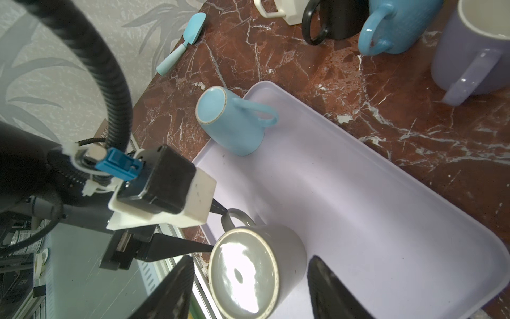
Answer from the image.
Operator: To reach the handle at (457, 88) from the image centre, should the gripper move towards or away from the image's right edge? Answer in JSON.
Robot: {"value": "towards"}
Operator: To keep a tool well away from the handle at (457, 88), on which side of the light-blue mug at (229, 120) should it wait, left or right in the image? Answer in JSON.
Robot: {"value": "left"}
